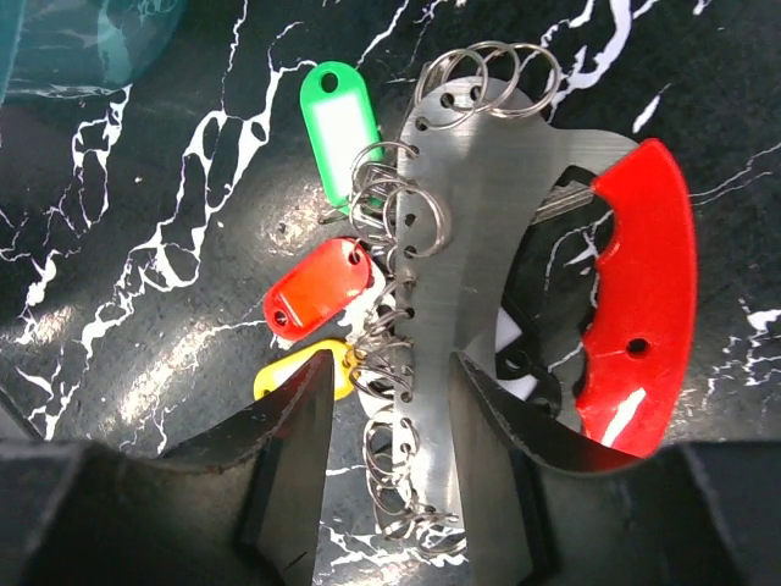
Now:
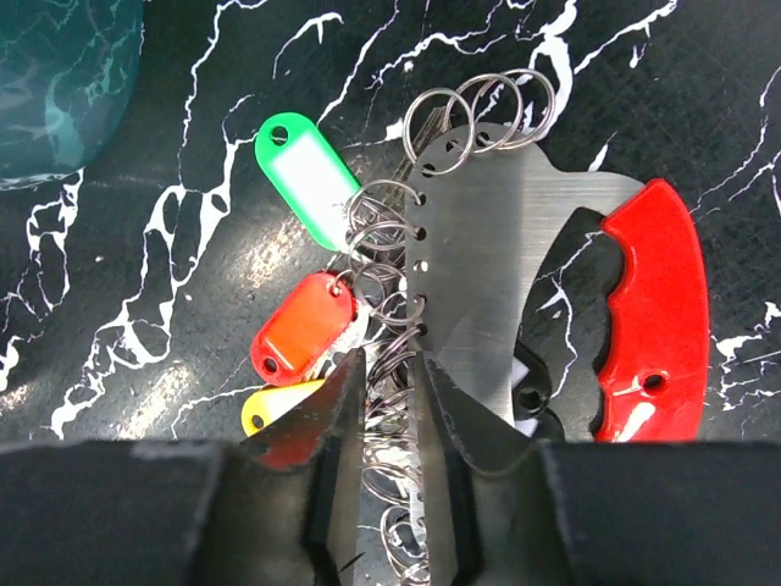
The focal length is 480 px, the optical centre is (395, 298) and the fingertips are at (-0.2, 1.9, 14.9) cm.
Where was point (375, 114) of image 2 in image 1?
[422, 49]
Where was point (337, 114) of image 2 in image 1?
[383, 47]
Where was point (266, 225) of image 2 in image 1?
[303, 156]
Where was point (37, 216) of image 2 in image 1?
[82, 133]
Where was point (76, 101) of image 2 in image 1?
[128, 19]
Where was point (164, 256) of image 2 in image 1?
[200, 182]
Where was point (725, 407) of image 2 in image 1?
[748, 381]
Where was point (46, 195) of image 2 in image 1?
[93, 113]
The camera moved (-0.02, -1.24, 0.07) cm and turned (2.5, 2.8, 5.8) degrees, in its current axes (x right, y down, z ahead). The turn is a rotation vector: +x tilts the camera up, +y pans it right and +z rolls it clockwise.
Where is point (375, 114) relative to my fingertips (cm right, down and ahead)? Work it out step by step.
In image 1: (422, 49)
Lens distortion: small
Corrected for the turn = (422, 49) rotated by (-2.5, -2.8, -5.8) degrees = (375, 75)
Parallax in y = 75 − 114 = -39 px
Pixels from centre = 75 − 298 = -223 px
Depth = (focal length × move down − pixels from centre × move ahead) / parallax = (480 × (-1.24) − (-223) × 0.07) / (-39) = (-595.2 − (-15.61)) / (-39) = -579.59 / (-39) = 14.9 cm
Right of the camera = (x − centre x) × depth / focal length = (375 − 395) × 14.9 / 480 = -0.6 cm
Down from the camera = (y − centre y) × depth / focal length = (114 − 298) × 14.9 / 480 = -5.7 cm
Offset = (right, down, depth) − fingertips = (-0.6, -5.7, 14.9) − (-0.2, 1.9, 14.9) = (-0.4, -7.6, 0.0) cm
Between the fingers? no
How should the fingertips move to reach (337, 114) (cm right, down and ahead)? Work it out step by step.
In image 1: (383, 47)
Lens distortion: small
Corrected for the turn = (383, 47) rotated by (-2.5, -2.8, -5.8) degrees = (336, 76)
Parallax in y = 76 − 114 = -38 px
Pixels from centre = 76 − 298 = -222 px
Depth = (focal length × move down − pixels from centre × move ahead) / parallax = (480 × (-1.24) − (-222) × 0.07) / (-38) = (-595.2 − (-15.54)) / (-38) = -579.66 / (-38) = 15.3 cm
Right of the camera = (x − centre x) × depth / focal length = (337 − 395) × 15.3 / 480 = -1.8 cm
Down from the camera = (y − centre y) × depth / focal length = (114 − 298) × 15.3 / 480 = -5.9 cm
Offset = (right, down, depth) − fingertips = (-1.8, -5.9, 15.3) − (-0.2, 1.9, 14.9) = (-1.6, -7.8, 0.4) cm
Between the fingers? no
